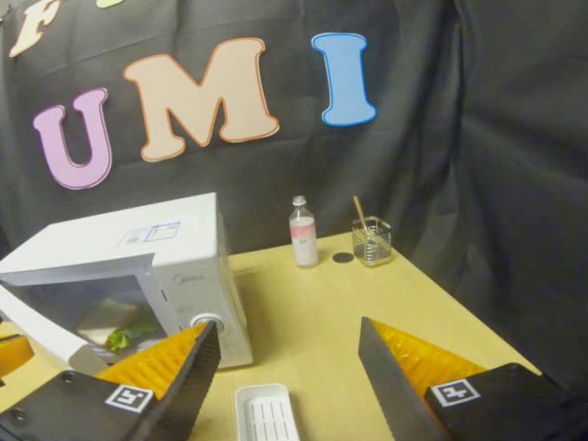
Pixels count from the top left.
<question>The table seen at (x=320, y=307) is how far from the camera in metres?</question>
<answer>0.530 m</answer>
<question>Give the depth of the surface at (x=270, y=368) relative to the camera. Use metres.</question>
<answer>0.389 m</answer>
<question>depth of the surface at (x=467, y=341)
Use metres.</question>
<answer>0.363 m</answer>
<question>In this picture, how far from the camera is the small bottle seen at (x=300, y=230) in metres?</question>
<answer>0.647 m</answer>
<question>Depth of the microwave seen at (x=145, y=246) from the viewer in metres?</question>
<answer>0.326 m</answer>
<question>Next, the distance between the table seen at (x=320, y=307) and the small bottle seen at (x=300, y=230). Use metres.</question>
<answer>0.209 m</answer>
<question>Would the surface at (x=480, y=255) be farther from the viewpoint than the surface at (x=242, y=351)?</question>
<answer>yes</answer>
